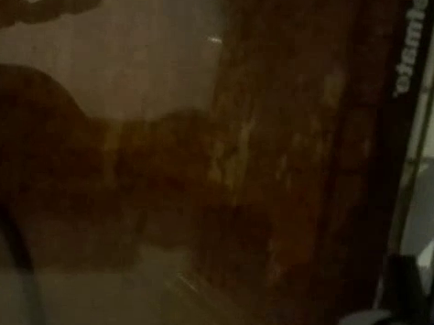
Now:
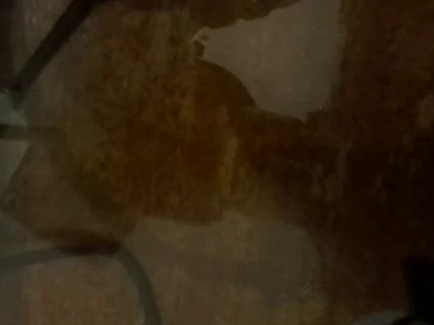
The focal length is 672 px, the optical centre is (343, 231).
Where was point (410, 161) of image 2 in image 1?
[317, 142]
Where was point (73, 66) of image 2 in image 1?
out of view
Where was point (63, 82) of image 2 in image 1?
out of view
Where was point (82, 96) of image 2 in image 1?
out of view
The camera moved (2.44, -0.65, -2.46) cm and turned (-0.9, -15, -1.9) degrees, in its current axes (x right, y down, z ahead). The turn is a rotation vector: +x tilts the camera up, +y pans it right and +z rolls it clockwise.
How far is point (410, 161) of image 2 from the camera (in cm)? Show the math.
In image 1: (317, 142)
Lens distortion: small
With the camera's turn undone = (317, 142) rotated by (0.9, 15, 1.9) degrees = (499, 131)
Disparity in x = 499 - 410 = 89 px
Pixels from centre = 499 - 343 = 156 px
Depth = (focal length * move right - pixels from centre * move ahead) / disparity = (672 * 2.44 - 156 * (-2.46)) / 89 = (1639.68 - (-383.76)) / 89 = 2023.44 / 89 = 22.7 cm
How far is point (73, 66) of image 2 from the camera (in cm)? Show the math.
In image 1: out of view, so can't triangulate
Estimated depth ~ 19.1 cm
